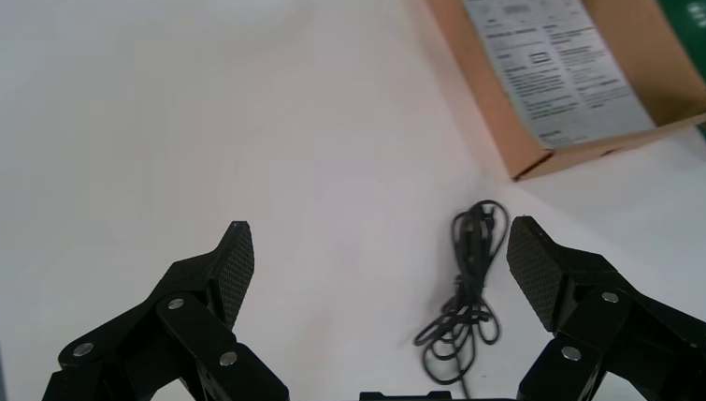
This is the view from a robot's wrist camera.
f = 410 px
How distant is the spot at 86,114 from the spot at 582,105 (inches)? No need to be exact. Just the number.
17
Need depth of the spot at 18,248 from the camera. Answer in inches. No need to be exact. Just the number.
10
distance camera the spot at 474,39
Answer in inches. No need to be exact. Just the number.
14
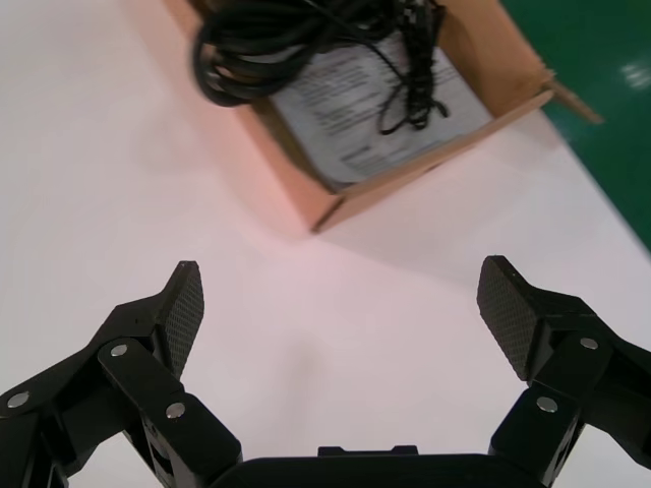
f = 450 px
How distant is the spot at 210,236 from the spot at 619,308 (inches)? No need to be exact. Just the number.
12
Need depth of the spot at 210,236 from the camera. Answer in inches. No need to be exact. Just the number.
10
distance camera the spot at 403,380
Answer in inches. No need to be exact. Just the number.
10
